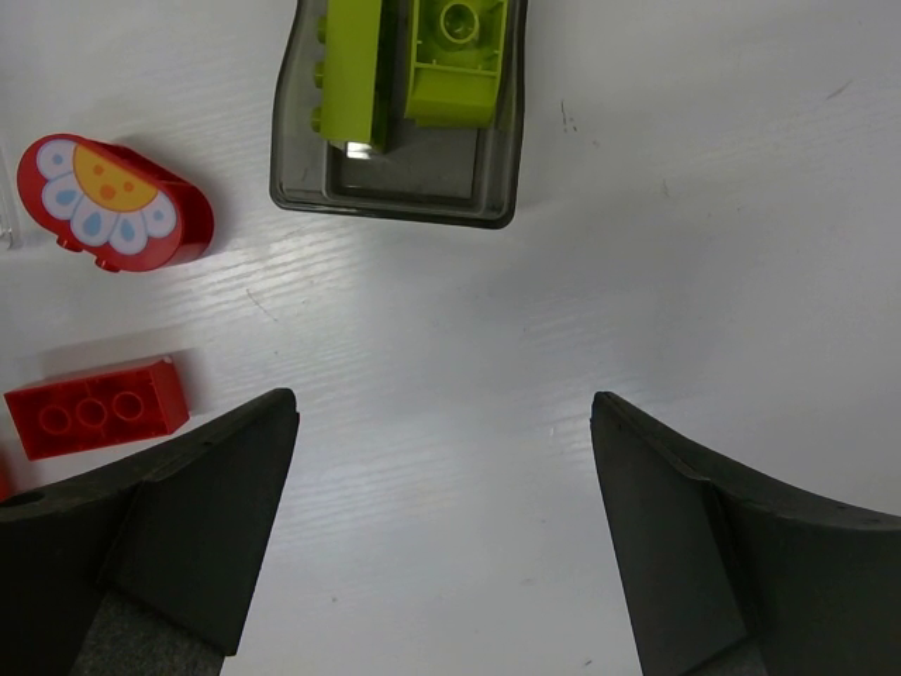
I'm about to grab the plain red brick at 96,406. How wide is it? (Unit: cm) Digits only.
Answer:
3.2
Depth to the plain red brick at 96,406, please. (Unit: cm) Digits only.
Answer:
23.6
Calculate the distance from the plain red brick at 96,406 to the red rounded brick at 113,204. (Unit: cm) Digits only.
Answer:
8.9
